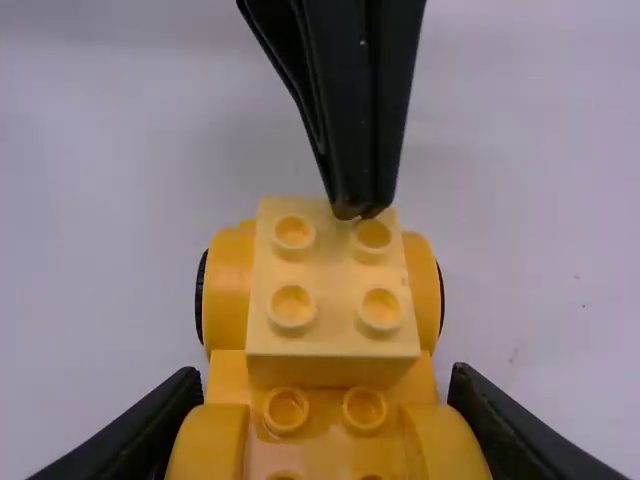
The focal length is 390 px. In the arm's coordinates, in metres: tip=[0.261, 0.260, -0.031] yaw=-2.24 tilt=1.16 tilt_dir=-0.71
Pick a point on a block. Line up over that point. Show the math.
Block: pixel (332, 319)
Where the gripper would land: (324, 388)
Error right in the picture ≈ 0.000 m
Error up in the picture ≈ 0.002 m
Picture right, in the arm's axes = (cos(yaw), sin(yaw)) = (cos(-2.24), sin(-2.24)) = (-0.620, -0.784)
Picture up, in the arm's axes = (-sin(yaw), cos(yaw)) = (0.784, -0.620)
Move = error right · picture right + error up · picture up = 0.000 · (-0.620, -0.784) + 0.002 · (0.784, -0.620) = (0.002, -0.001) m
Goal = tip + move = (0.261, 0.260) + (0.002, -0.001) = (0.263, 0.259) m
Distance to move = √(0.002² + (-0.001)²) = 0.002 m
Lined up before the move (within 0.02 m)? 0.002 < 0.02, so yes
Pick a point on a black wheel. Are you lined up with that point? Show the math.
Black wheel: pixel (203, 260)
Where the gripper would land: (324, 388)
Error right in the picture ≈ -0.030 m
Error up in the picture ≈ 0.025 m
Picture right, in the arm's axes = (cos(yaw), sin(yaw)) = (cos(-2.24), sin(-2.24)) = (-0.620, -0.784)
Picture up, in the arm's axes = (-sin(yaw), cos(yaw)) = (0.784, -0.620)
Move = error right · picture right + error up · picture up = -0.030 · (-0.620, -0.784) + 0.025 · (0.784, -0.620) = (0.038, 0.008) m
Goal = tip + move = (0.261, 0.260) + (0.038, 0.008) = (0.299, 0.268) m
Distance to move = √(0.038² + 0.008²) = 0.039 m
Lined up (within 0.02 m)? 0.039 ≥ 0.02, so no
